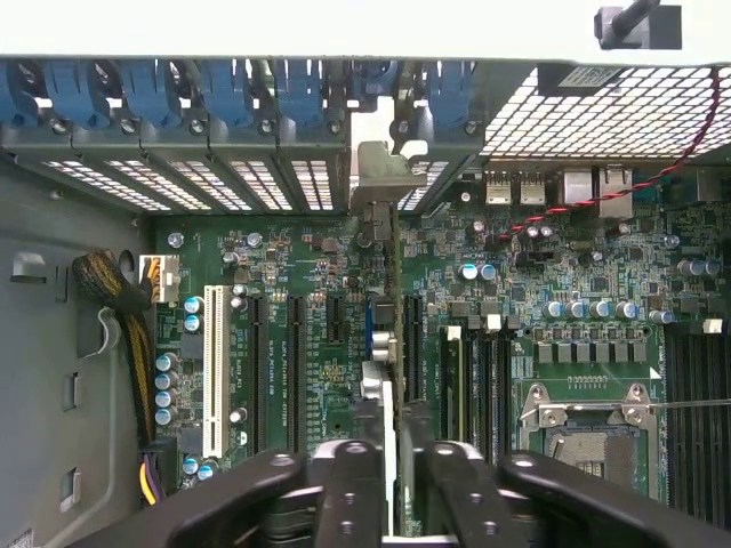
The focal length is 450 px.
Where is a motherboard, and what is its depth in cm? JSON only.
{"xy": [527, 336], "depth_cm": 24.4}
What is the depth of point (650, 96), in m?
0.148
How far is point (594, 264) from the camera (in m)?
0.246
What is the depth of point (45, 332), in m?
0.163
